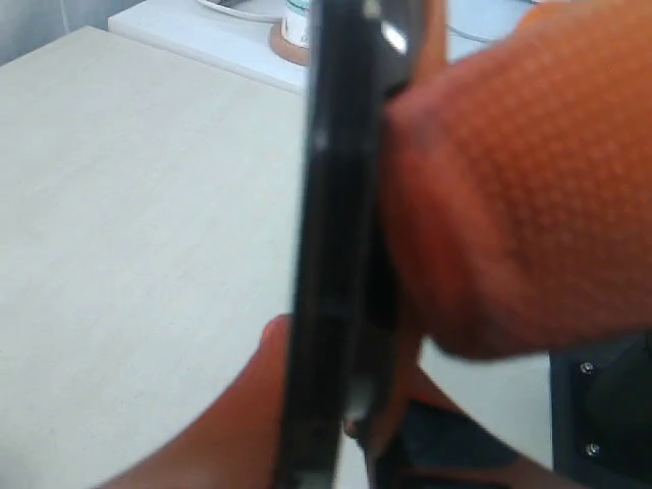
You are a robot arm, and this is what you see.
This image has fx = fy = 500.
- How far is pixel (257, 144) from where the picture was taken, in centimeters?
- approx. 64.4 cm
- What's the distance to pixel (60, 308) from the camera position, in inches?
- approx. 16.3 in
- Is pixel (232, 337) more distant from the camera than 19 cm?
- yes
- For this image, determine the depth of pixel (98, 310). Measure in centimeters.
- approx. 41.8 cm
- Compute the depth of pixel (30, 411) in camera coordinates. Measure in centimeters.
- approx. 34.8 cm
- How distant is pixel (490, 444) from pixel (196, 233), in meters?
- approx. 0.462 m
